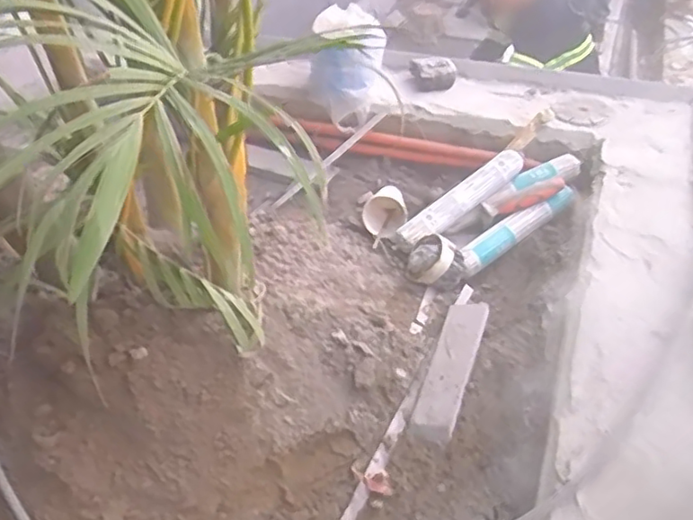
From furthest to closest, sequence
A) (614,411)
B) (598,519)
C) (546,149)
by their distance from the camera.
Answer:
(546,149)
(614,411)
(598,519)

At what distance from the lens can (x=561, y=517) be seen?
59.6cm

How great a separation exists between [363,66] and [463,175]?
29.3 centimetres

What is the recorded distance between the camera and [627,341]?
0.762 meters

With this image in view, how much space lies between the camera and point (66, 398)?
727 mm

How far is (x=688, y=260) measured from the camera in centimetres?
87.2

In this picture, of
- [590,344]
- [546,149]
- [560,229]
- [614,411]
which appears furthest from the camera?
[546,149]

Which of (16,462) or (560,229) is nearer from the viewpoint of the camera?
(16,462)

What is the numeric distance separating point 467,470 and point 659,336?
28.8 cm

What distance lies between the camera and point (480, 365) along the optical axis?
0.882m

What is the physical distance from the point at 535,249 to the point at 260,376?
56.5cm

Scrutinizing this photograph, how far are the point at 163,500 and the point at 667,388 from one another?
567mm

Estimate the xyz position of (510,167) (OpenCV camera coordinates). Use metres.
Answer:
(0.298, -0.167, 1.129)

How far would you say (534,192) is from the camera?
1125mm

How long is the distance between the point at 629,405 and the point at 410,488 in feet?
0.928

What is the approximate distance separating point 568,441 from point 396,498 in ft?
0.732

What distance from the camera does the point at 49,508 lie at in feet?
2.233

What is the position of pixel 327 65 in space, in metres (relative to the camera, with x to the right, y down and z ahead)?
(-0.037, -0.387, 1.256)

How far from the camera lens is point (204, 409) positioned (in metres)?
0.722

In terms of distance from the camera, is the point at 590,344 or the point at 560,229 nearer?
the point at 590,344

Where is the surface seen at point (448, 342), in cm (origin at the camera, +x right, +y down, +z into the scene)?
(14.7, 11.8, 89.5)

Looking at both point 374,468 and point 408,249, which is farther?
point 408,249

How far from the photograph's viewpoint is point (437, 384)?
2.832ft
